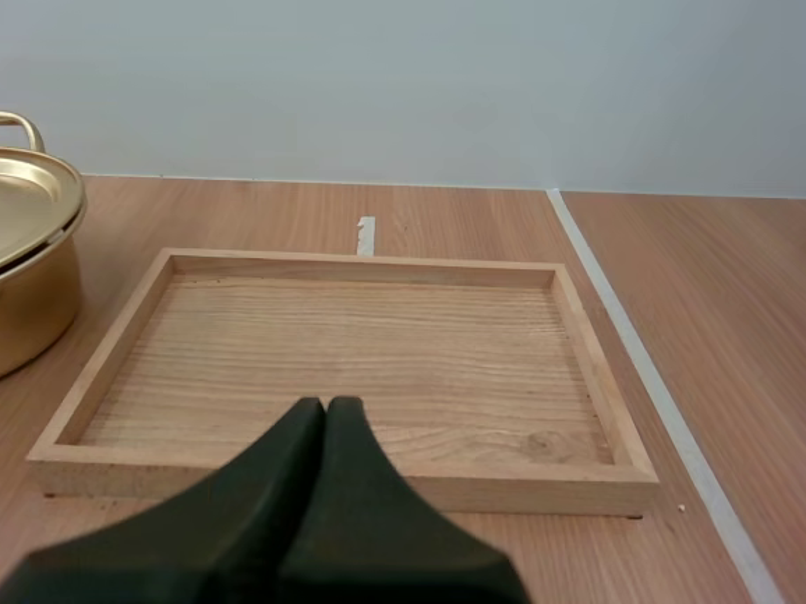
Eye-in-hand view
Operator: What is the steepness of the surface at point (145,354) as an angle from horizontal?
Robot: 1°.
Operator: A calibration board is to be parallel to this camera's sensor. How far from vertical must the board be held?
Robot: 39°.
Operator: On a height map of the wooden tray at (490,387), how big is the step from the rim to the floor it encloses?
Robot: 1.6 centimetres.
